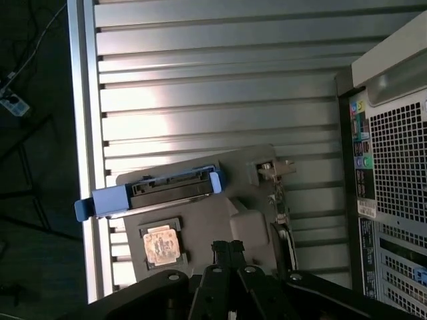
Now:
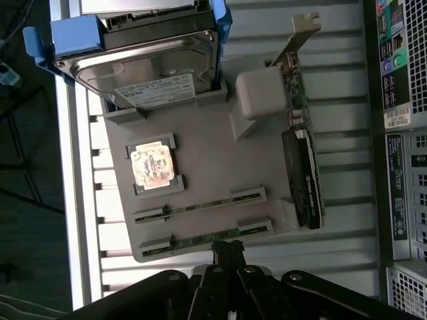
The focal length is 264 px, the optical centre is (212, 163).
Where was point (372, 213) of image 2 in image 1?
[348, 280]
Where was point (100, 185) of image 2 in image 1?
[116, 257]
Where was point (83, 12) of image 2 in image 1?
[102, 110]
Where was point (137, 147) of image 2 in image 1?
[148, 230]
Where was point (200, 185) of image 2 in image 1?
[201, 259]
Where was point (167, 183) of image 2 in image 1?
[174, 260]
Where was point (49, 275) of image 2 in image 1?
[56, 296]
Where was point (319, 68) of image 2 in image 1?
[303, 157]
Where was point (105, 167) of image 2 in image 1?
[120, 242]
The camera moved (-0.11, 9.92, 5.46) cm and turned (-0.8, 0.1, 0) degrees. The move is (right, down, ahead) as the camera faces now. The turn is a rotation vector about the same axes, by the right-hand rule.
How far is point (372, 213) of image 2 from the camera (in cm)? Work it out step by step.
Match in image 1: (348, 280)
Lens distortion: small
Without the rotation = (348, 280) rotated by (0.8, -0.1, 0) degrees = (347, 276)
Parallax in y = 276 - 213 = 63 px
Pixels from centre = 276 - 163 = 113 px
Depth = (focal length * move down - pixels from centre * move ahead) / parallax = (264 * 9.92 - 113 * 5.46) / 63 = (2618.88 - 616.98) / 63 = 2001.9 / 63 = 31.8 cm
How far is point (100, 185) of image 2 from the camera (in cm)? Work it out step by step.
Match in image 1: (116, 257)
Lens distortion: small
Without the rotation = (116, 257) rotated by (0.8, -0.1, 0) degrees = (116, 253)
Parallax in y = 253 - 185 = 68 px
Pixels from centre = 253 - 163 = 90 px
Depth = (focal length * move down - pixels from centre * move ahead) / parallax = (264 * 9.92 - 90 * 5.46) / 68 = (2618.88 - 491.4) / 68 = 2127.48 / 68 = 31.3 cm
